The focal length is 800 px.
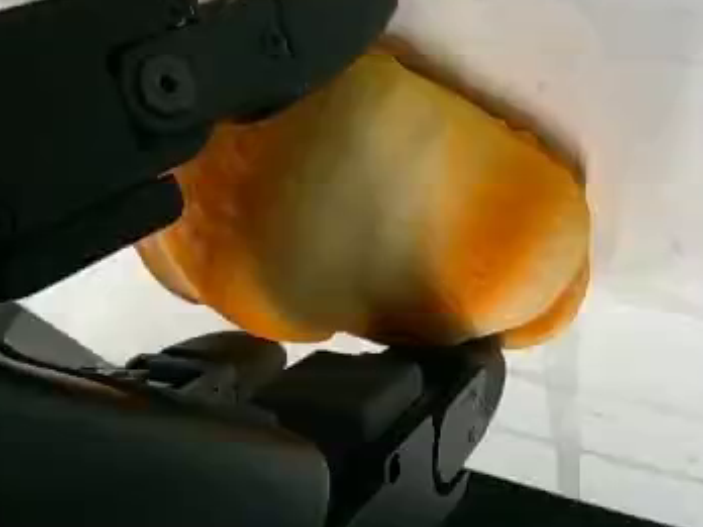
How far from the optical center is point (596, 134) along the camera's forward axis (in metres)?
0.148

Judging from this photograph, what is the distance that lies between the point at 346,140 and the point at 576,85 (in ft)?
0.137

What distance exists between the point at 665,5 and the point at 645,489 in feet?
1.107

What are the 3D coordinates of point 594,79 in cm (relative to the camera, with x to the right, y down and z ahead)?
(4.1, -3.1, 13.5)

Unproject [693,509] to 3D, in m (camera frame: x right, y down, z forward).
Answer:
(0.174, 0.126, 0.404)

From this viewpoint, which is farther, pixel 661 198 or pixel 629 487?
pixel 629 487

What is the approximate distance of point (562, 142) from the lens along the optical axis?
155mm

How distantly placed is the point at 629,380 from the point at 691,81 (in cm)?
15.7

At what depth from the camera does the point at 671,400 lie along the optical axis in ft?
0.876

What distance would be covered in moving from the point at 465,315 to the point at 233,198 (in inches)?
1.83

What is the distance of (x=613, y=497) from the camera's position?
17.32 inches

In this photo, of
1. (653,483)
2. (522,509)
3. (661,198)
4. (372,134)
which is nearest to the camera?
(372,134)

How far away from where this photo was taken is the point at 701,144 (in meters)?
0.140

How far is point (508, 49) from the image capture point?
13.6 centimetres

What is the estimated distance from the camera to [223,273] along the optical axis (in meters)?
0.138

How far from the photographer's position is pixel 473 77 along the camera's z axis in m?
0.146

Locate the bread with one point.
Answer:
(384, 219)

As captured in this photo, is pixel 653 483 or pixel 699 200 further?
pixel 653 483
